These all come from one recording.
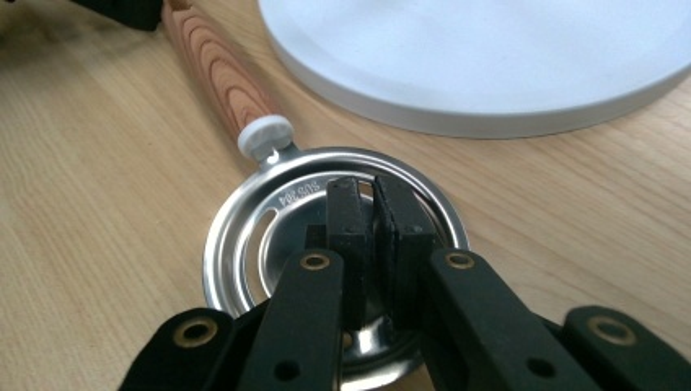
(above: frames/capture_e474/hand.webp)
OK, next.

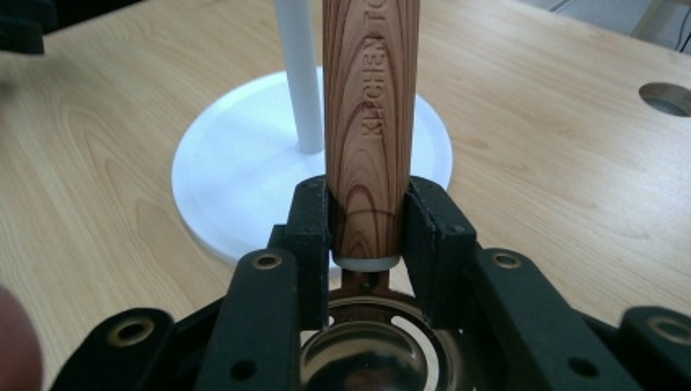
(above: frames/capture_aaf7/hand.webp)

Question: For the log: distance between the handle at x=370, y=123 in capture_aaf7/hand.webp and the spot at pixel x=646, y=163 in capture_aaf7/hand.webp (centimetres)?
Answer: Approx. 27.7 centimeters

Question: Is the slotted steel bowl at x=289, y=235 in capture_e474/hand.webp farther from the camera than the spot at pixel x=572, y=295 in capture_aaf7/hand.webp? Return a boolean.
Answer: False

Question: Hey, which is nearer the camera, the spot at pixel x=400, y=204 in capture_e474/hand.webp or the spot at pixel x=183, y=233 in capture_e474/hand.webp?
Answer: The spot at pixel x=400, y=204 in capture_e474/hand.webp

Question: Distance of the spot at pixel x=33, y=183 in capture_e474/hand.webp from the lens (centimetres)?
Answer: Approx. 14.3 centimeters

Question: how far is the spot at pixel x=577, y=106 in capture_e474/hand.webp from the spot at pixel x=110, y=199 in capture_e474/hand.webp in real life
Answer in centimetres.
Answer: Approx. 16.9 centimeters

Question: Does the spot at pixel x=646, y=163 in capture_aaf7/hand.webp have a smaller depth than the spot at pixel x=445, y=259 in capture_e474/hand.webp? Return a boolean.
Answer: False

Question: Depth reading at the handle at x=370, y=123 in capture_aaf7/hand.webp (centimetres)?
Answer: Approx. 9.0 centimeters

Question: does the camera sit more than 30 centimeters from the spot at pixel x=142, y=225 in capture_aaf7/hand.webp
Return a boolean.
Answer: False

